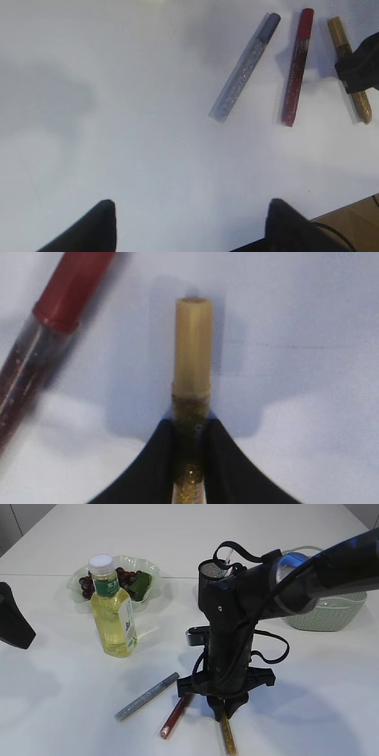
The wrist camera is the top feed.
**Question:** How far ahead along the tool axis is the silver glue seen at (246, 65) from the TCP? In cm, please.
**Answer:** About 23.4 centimeters.

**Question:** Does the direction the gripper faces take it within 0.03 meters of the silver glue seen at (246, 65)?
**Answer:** No.

